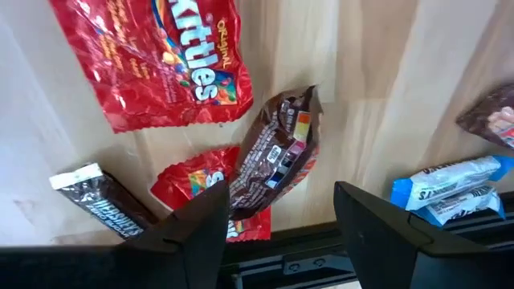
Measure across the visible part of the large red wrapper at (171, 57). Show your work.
True span: about 6.6 cm
Endpoints: (81, 66), (239, 51)
Span in pixels = sqrt((239 - 81)^2 + (66 - 51)^2) = 159 px
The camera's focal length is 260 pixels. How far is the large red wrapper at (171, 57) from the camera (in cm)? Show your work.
Depth = focal length * true span / span in pixels = 260 * 6.6 / 159 = 10.8 cm
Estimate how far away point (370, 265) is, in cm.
7.9
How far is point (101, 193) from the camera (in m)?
0.138
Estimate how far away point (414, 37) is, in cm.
13.2
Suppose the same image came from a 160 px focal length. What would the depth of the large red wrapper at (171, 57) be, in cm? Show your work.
Depth = focal length * true span / span in pixels = 160 * 6.6 / 159 = 6.6 cm
